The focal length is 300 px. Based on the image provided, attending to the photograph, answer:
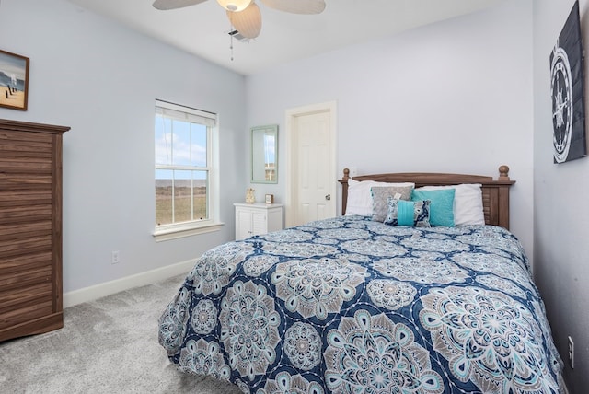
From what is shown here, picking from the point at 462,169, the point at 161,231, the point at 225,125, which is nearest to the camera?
the point at 462,169

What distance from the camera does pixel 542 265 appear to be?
229 cm

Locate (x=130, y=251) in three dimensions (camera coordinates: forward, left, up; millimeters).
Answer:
(3166, 1728, -576)

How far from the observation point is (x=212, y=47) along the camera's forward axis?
3.52 m

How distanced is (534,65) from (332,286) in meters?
2.78

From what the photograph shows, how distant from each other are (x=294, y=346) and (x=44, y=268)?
6.80 feet

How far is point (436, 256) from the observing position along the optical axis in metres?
1.53

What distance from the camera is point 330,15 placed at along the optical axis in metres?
2.86

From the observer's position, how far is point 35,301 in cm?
218

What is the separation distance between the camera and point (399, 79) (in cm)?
328

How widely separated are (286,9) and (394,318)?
2062 mm

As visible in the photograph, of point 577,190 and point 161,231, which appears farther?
point 161,231

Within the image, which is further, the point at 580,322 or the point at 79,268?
the point at 79,268

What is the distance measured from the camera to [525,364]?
82 centimetres

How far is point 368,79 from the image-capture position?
11.4 ft

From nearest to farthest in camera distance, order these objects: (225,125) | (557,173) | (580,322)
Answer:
(580,322), (557,173), (225,125)

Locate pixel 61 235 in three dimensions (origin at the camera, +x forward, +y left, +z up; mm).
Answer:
(2312, 1792, -293)

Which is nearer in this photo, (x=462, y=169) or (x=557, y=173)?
(x=557, y=173)

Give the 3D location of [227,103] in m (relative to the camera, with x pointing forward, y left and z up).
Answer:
(4.25, 0.94, 1.32)

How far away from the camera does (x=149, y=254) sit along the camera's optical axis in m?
3.34

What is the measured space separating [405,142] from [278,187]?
1.80 meters

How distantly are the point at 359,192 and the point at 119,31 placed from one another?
9.61 feet

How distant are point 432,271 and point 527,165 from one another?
2137 mm
